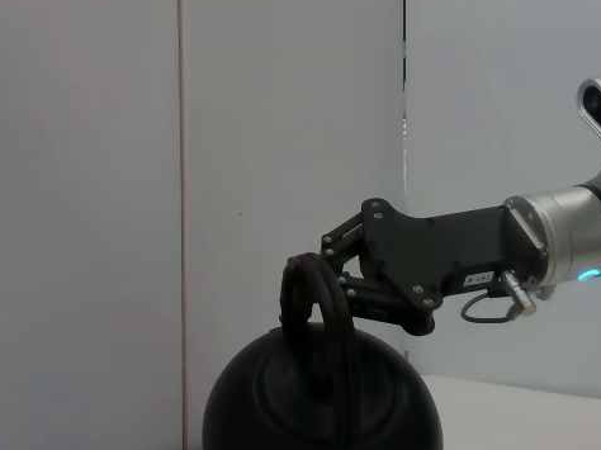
Operator: How far away from the viewer does the spot at pixel x=384, y=95 sit? Use cm. Roughly is fine. Just the number.
Robot: 93
Operator: The spot at pixel x=43, y=169 or the spot at pixel x=255, y=89: which one is nearer the camera?
Robot: spot at pixel x=43, y=169
Operator: Please give distance of the grey panelled wall seen at x=58, y=160 from the pot seen at x=322, y=426. Use cm. Roughly is fine. Just the number.
Robot: 30
Operator: How far is the spot at pixel x=497, y=247 from me, looking through this camera? Use cm. Roughly is fine. Just the number.
Robot: 49
Operator: Could you figure out which of the pot seen at x=322, y=426 and the grey panelled wall seen at x=58, y=160 is farther away?
Robot: grey panelled wall
Operator: The spot at pixel x=74, y=138 — depth? Use cm. Roughly is fine. Just the number.
Robot: 57
Operator: From the camera's point of view, is the spot at pixel x=90, y=4 more than 34 cm away?
Robot: yes
